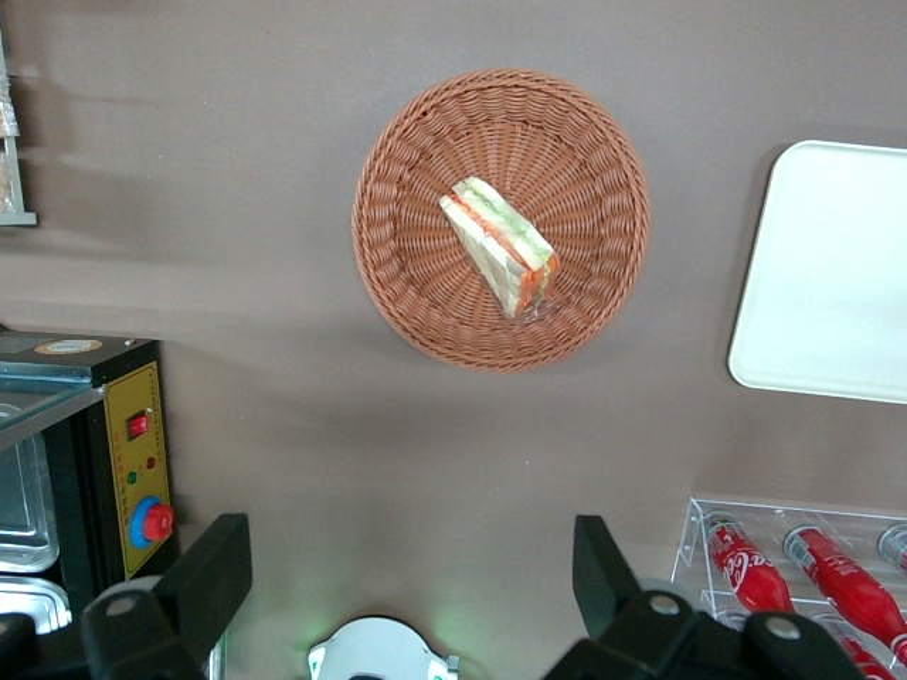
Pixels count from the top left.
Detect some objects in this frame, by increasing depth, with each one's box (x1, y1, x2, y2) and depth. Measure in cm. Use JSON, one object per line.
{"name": "wrapped sandwich", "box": [439, 177, 560, 319], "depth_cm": 47.7}
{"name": "red soda bottle", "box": [703, 511, 794, 612], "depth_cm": 55.3}
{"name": "red soda bottle", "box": [784, 526, 907, 663], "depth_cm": 55.6}
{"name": "round wicker basket", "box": [353, 69, 649, 373], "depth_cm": 56.2}
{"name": "white rectangular tray", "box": [728, 140, 907, 402], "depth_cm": 59.6}
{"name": "clear plastic bin", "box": [672, 497, 907, 680], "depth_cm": 66.3}

